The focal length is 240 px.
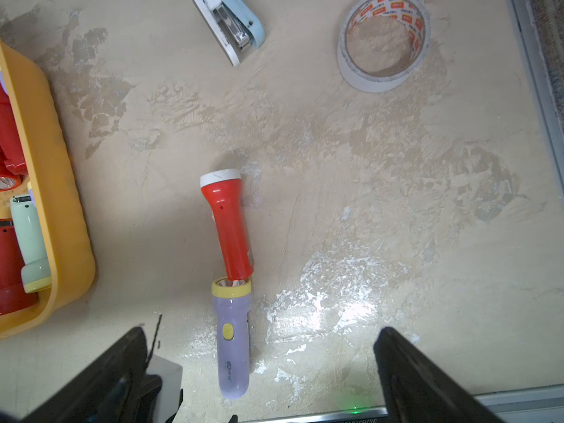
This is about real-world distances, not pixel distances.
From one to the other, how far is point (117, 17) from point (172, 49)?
0.325ft

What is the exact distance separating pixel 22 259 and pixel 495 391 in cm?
60.6

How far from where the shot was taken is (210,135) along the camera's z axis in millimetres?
302

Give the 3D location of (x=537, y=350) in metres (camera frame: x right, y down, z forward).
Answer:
(0.263, 0.135, 0.271)

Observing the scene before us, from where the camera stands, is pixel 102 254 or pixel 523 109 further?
pixel 102 254

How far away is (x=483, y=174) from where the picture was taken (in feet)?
0.904

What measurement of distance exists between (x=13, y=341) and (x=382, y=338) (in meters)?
0.525

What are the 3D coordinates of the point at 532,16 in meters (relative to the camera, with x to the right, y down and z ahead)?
(0.262, -0.192, 0.272)

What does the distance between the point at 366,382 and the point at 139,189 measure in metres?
0.365

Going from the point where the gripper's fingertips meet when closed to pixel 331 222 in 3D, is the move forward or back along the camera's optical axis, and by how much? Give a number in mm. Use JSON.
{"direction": "forward", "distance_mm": 194}

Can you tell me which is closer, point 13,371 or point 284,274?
point 284,274

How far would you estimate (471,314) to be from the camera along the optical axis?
27.7cm

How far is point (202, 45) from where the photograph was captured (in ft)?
0.994

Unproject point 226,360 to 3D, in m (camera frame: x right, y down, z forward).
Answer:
(-0.063, 0.154, 0.261)

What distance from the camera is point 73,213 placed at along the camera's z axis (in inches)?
11.76

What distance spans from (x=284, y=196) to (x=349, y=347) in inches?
7.19

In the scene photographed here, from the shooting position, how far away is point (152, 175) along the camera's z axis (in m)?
0.310

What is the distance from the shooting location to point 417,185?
0.281m

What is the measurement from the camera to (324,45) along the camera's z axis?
0.950 ft

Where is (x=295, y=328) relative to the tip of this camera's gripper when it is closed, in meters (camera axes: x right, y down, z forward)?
(0.023, 0.083, 0.198)

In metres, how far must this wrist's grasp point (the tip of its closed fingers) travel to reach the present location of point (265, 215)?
0.207

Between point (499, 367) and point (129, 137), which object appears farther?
point (129, 137)

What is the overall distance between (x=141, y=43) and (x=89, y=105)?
111mm

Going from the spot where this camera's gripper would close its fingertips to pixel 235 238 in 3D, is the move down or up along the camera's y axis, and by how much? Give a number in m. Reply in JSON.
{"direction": "up", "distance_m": 0.021}

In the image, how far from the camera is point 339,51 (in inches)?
10.83
